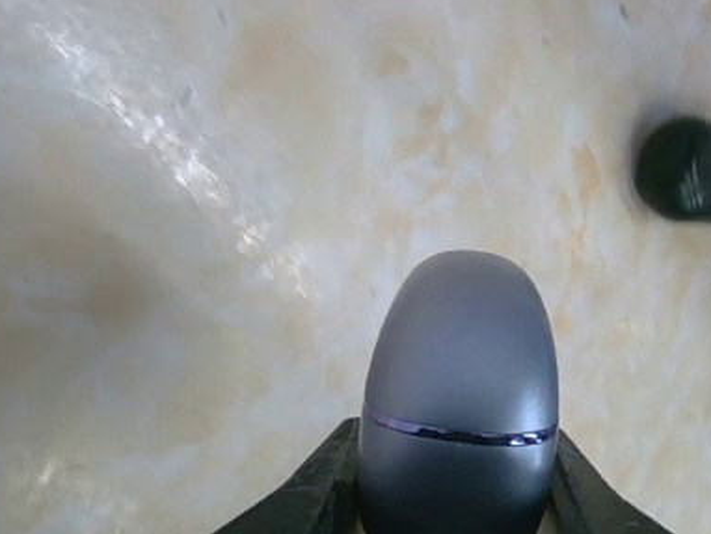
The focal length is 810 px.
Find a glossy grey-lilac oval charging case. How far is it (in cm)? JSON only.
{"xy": [462, 380], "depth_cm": 10.2}
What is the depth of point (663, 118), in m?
0.308
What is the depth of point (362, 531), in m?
0.096
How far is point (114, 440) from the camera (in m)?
0.179
